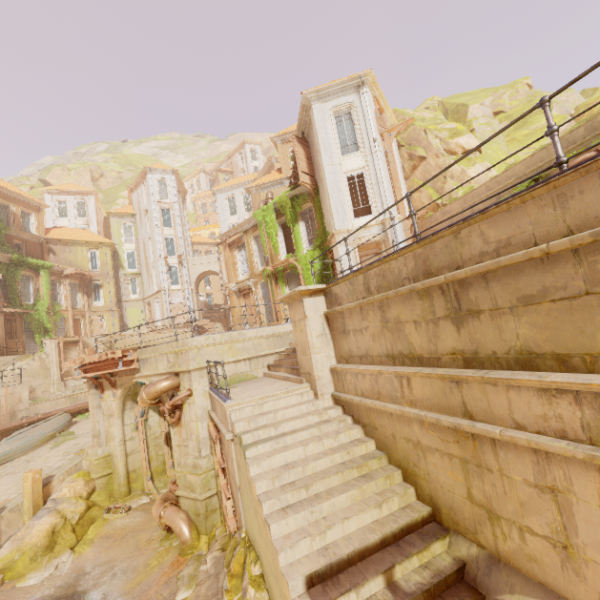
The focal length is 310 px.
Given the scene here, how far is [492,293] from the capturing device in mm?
4024

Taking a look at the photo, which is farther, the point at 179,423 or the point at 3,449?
the point at 3,449

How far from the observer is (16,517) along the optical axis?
11.4 metres

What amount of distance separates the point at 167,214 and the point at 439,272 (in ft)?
137

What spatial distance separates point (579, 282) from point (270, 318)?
21.4m

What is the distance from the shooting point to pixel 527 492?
370 centimetres

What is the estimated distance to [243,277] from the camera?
25940 millimetres

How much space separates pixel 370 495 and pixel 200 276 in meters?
39.8

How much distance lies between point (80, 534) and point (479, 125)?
1212 inches

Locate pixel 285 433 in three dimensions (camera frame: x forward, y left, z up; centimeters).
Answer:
(679, 32, -297)

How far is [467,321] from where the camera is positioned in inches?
174

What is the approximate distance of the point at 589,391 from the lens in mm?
3030

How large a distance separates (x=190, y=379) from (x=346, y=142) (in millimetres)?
15343

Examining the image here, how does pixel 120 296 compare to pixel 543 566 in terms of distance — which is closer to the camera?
pixel 543 566

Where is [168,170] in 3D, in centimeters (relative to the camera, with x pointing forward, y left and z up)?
(4036, 1739, 1714)

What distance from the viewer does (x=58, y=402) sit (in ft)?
69.7

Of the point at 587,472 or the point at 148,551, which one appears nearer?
the point at 587,472

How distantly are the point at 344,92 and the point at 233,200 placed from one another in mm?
27192

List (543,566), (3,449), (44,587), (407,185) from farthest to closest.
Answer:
(407,185) > (3,449) > (44,587) > (543,566)

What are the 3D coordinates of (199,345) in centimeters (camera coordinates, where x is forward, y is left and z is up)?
(1082, 355, -162)

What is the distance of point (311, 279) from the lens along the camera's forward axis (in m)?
20.2

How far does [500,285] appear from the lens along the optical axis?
392 centimetres

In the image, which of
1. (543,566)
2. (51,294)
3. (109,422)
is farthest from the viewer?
(51,294)
